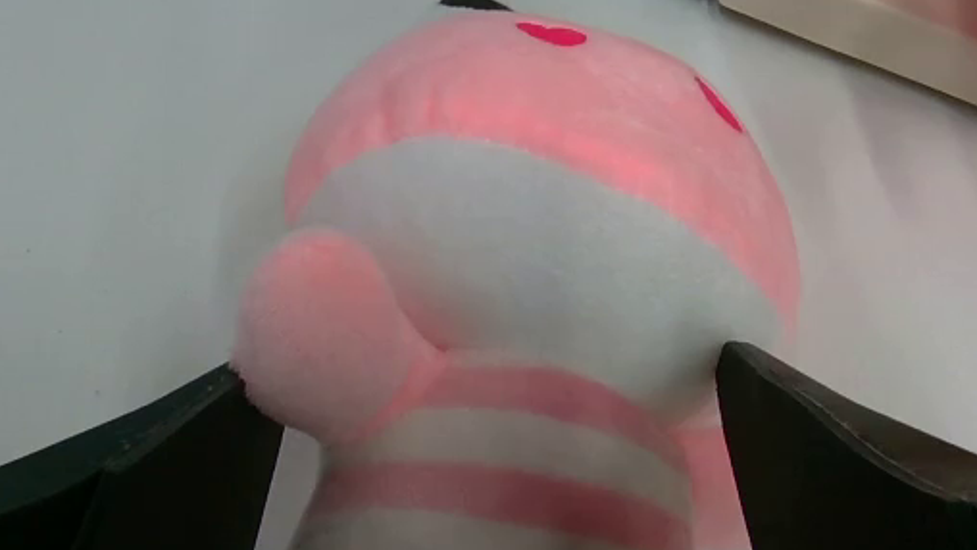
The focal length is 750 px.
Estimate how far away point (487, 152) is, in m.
0.137
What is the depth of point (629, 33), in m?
0.261
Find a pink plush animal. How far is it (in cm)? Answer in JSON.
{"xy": [537, 220], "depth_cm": 13.5}
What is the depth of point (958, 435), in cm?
19.9
